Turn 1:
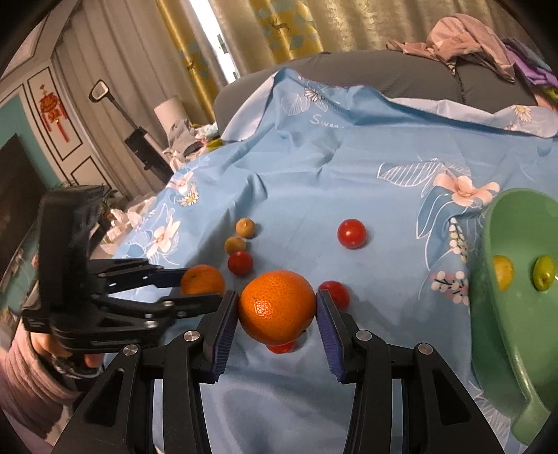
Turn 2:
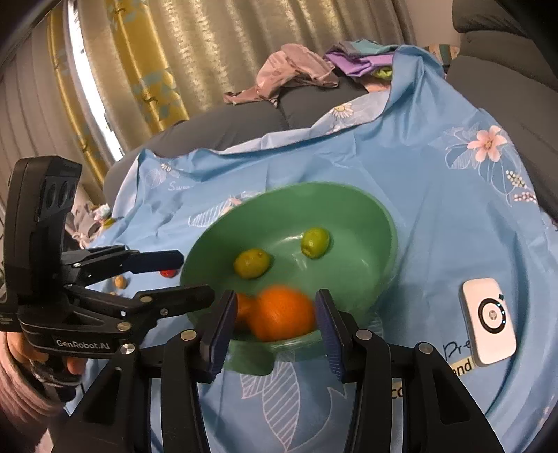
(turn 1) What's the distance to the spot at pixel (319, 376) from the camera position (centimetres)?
13.6 centimeters
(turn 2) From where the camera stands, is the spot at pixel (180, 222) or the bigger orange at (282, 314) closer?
The bigger orange at (282, 314)
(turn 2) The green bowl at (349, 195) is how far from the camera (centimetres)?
22.4 centimeters
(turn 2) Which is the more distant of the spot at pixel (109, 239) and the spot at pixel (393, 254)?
The spot at pixel (109, 239)
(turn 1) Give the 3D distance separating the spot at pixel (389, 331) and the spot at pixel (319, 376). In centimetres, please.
6.6 centimeters
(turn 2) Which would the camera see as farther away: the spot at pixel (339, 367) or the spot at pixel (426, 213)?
The spot at pixel (426, 213)
